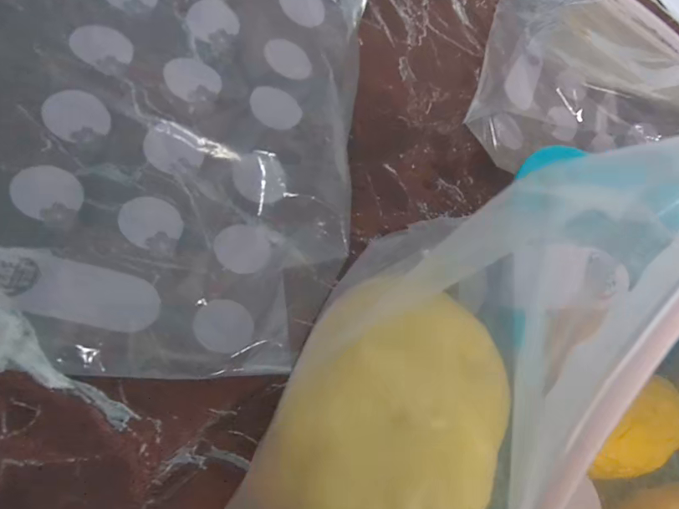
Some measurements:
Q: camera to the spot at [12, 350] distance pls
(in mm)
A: The camera is 272 mm from the spot at [12, 350].
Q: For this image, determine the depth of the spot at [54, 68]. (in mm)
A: About 321 mm from the camera.
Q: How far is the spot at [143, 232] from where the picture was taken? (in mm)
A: I'd say 301 mm.
